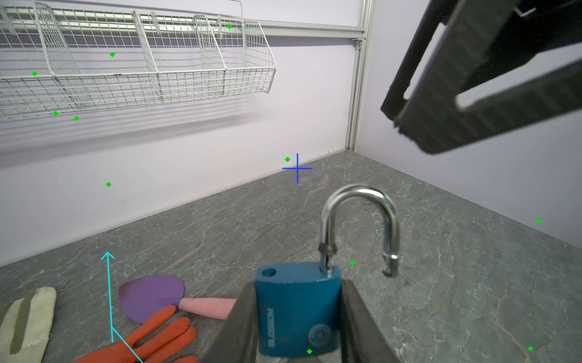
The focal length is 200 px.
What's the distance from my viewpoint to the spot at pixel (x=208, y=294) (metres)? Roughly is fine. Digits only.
0.34
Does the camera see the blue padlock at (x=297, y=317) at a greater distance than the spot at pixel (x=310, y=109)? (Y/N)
N
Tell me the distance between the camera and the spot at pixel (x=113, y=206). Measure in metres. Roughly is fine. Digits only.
0.49
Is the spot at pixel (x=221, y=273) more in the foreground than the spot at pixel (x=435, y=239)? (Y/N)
Y
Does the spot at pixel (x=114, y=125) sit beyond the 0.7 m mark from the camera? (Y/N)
N
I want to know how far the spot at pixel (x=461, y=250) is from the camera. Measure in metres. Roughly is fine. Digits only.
0.41
